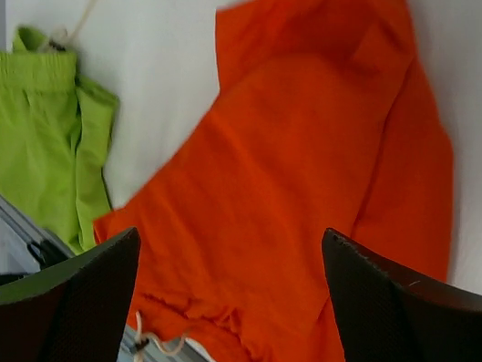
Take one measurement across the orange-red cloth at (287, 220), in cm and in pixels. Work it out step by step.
Real size ≈ 36.2 cm
Edge pixels: (210, 354), (409, 13)
Size in the image = sqrt((409 - 210)^2 + (354 - 13)^2) = 395 px
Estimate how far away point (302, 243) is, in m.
0.292
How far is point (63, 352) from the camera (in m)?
0.082
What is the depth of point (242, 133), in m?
0.297
